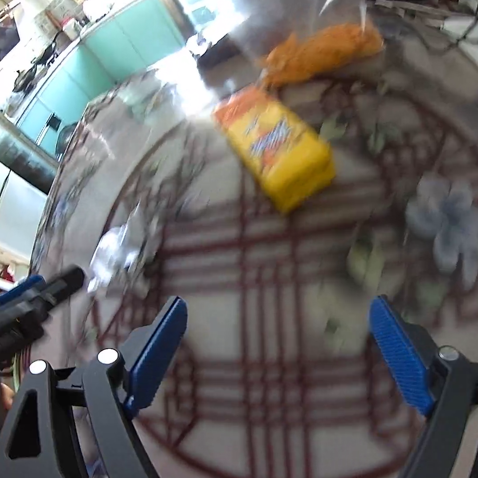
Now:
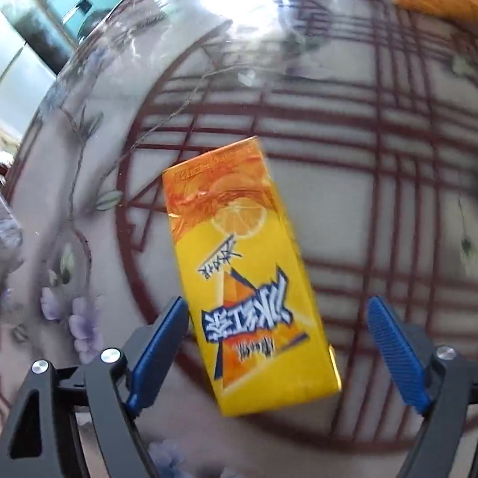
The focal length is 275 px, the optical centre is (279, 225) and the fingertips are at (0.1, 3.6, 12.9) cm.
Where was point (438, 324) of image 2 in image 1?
[313, 398]
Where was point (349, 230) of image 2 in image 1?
[226, 338]
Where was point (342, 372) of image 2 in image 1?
[245, 437]
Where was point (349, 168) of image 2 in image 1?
[222, 288]
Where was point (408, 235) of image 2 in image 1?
[273, 333]
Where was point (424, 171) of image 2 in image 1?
[284, 273]
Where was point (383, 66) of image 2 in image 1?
[247, 174]
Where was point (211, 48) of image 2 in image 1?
[129, 199]
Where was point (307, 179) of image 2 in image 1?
[196, 304]
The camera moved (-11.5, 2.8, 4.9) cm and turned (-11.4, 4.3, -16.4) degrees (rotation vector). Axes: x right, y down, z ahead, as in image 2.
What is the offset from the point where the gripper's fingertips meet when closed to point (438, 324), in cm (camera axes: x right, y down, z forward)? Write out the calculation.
Same point in image 1: (313, 398)
Lens distortion: too large to triangulate
Estimated depth ≈ 13.7 cm
Right of the camera ≈ 9.5 cm
Down from the camera ≈ 5.9 cm
Offset = (right, down, depth) - fingertips = (9.5, 5.9, 13.7) - (0.1, 3.6, 12.9) = (9.4, 2.3, 0.8) cm
Is that point where the fingertips would close? no
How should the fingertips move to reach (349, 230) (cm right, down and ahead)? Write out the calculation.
Same point in image 1: (226, 338)
Lens distortion: small
Corrected for the turn = (226, 338) rotated by (11.4, -4.3, 16.4) degrees = (186, 259)
Disparity in x = 186 - 349 = -163 px
Pixels from centre = 186 - 279 = -93 px
Depth = (focal length * move right - pixels from centre * move ahead) / disparity = (275 * (-11.5) - (-93) * 4.9) / (-163) = (-3162.5 - (-455.7)) / (-163) = -2706.8 / (-163) = 16.6 cm
Right of the camera = (x - centre x) * depth / focal length = (349 - 279) * 16.6 / 275 = 4.2 cm
Down from the camera = (y - centre y) * depth / focal length = (230 - 225) * 16.6 / 275 = 0.3 cm
Offset = (right, down, depth) - fingertips = (4.2, 0.3, 16.6) - (0.1, 3.6, 12.9) = (4.1, -3.3, 3.7) cm
Is that point where the fingertips would close? no
